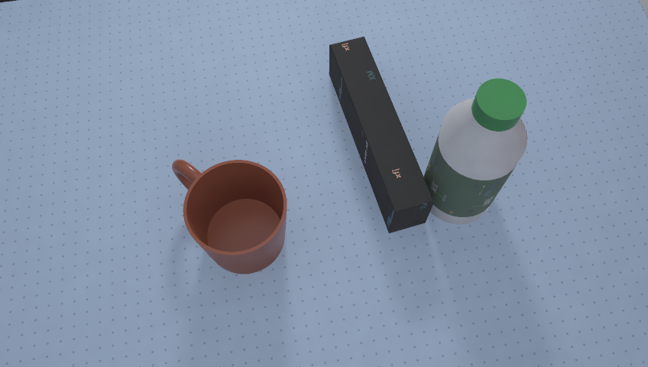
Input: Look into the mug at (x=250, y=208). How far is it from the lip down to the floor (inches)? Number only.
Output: 2
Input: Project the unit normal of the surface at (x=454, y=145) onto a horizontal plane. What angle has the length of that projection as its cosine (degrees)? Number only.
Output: 30
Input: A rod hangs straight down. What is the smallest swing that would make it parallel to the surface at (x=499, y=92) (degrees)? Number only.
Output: 90
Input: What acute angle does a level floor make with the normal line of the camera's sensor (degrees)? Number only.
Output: 64
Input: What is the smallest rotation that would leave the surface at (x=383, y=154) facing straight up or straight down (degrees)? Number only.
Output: 0
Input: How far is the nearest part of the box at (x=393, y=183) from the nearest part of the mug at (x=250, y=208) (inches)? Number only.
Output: 3
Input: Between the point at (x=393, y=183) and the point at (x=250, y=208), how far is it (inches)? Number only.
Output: 5
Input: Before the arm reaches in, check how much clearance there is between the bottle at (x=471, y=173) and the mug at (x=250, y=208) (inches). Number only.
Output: 4
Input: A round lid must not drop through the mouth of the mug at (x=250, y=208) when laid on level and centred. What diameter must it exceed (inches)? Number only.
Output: 3
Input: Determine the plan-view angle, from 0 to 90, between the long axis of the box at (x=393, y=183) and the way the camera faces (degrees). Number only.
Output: 17
